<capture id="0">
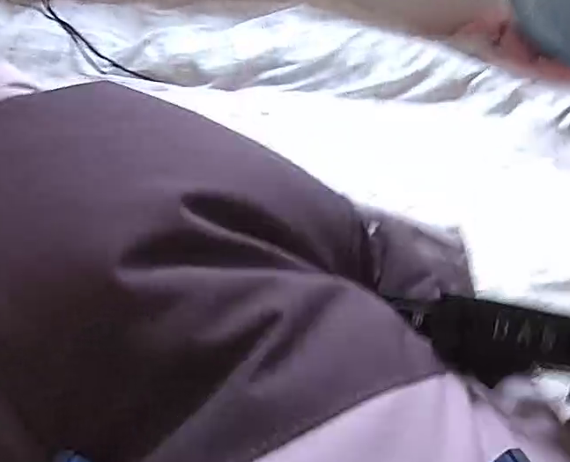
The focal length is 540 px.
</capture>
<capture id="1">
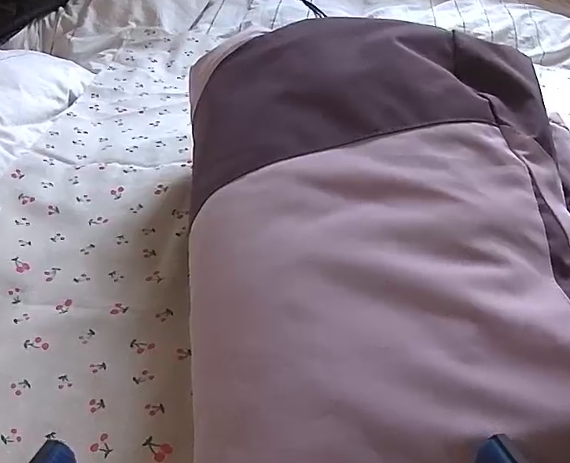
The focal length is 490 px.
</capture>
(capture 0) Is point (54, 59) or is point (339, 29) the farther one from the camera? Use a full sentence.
Depth comparison of point (54, 59) and point (339, 29): the farther is point (339, 29).
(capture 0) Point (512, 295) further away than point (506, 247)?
No
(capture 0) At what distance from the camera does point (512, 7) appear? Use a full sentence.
Point (512, 7) lies at roughly 113.8 centimetres from the camera.
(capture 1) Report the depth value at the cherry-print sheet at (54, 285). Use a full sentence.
The camera is separated from the cherry-print sheet at (54, 285) by 33.6 centimetres.
